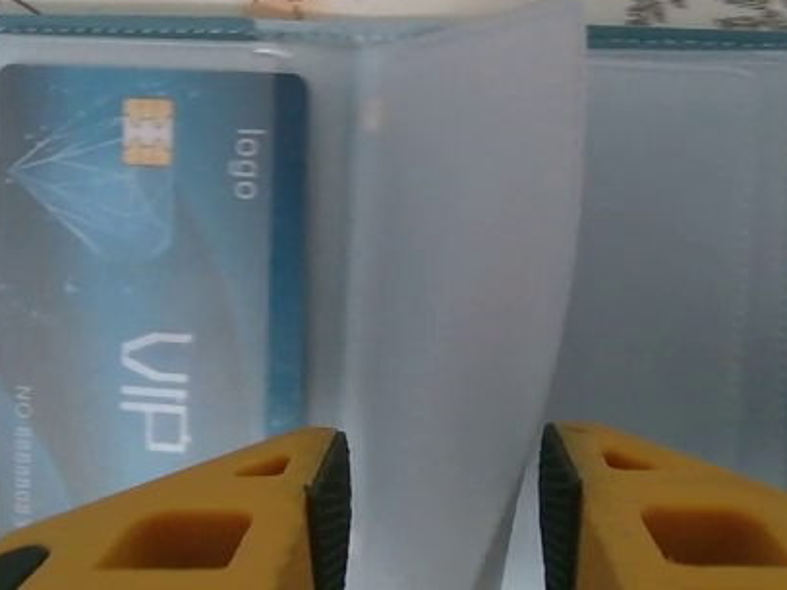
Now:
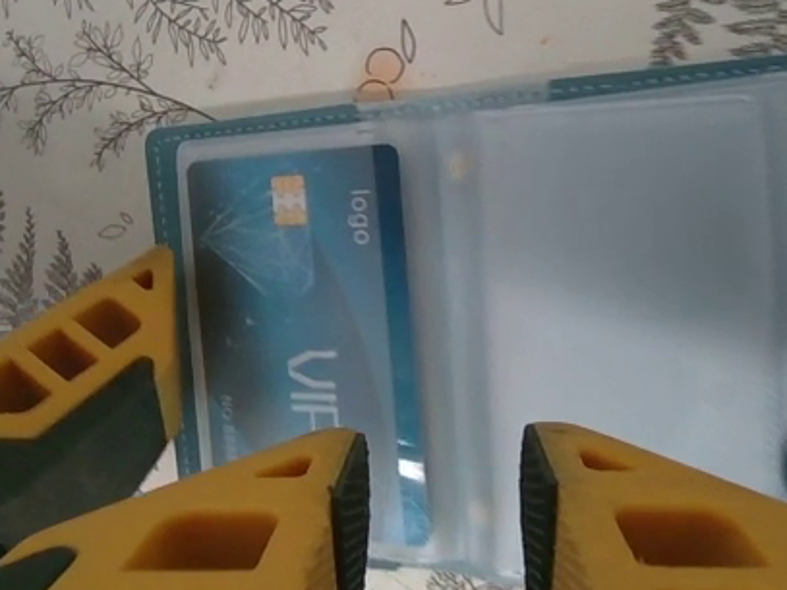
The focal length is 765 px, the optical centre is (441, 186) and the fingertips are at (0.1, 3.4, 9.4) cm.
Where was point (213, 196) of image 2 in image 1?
[34, 115]
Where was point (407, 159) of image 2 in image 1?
[319, 97]
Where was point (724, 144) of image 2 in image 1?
[710, 124]
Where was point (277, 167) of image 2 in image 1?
[136, 85]
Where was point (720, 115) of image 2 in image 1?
[709, 90]
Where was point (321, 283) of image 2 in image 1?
[182, 245]
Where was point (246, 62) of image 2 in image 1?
out of view
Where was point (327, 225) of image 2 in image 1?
[199, 170]
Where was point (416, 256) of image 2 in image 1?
[318, 221]
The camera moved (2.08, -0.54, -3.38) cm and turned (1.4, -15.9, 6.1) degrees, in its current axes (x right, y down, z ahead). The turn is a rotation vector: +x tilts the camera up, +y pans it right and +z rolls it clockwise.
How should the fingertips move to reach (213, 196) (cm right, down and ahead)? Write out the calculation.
Same point in image 1: (34, 115)
Lens distortion: small
Without the rotation = (34, 115) rotated by (-1.4, 15.9, -6.1) degrees = (273, 169)
Parallax in x = 273 - 213 = 60 px
Pixels from centre = 273 - 441 = -168 px
Depth = (focal length * move right - pixels from centre * move ahead) / parallax = (765 * 2.08 - (-168) * (-3.38)) / 60 = (1591.2 - 567.84) / 60 = 1023.36 / 60 = 17.1 cm
Right of the camera = (x - centre x) * depth / focal length = (213 - 441) * 17.1 / 765 = -5.1 cm
Down from the camera = (y - centre y) * depth / focal length = (196 - 186) * 17.1 / 765 = 0.2 cm
Offset = (right, down, depth) - fingertips = (-5.1, 0.2, 17.1) - (0.1, 3.4, 9.4) = (-5.2, -3.2, 7.7) cm
Between the fingers? no
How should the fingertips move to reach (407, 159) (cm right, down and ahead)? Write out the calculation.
Same point in image 1: (319, 97)
Lens distortion: small
Without the rotation = (319, 97) rotated by (-1.4, 15.9, -6.1) degrees = (525, 119)
Parallax in x = 525 - 407 = 118 px
Pixels from centre = 525 - 441 = 84 px
Depth = (focal length * move right - pixels from centre * move ahead) / parallax = (765 * 2.08 - 84 * (-3.38)) / 118 = (1591.2 - (-283.92)) / 118 = 1875.12 / 118 = 15.9 cm
Right of the camera = (x - centre x) * depth / focal length = (407 - 441) * 15.9 / 765 = -0.7 cm
Down from the camera = (y - centre y) * depth / focal length = (159 - 186) * 15.9 / 765 = -0.6 cm
Offset = (right, down, depth) - fingertips = (-0.7, -0.6, 15.9) - (0.1, 3.4, 9.4) = (-0.8, -4.0, 6.5) cm
Between the fingers? no
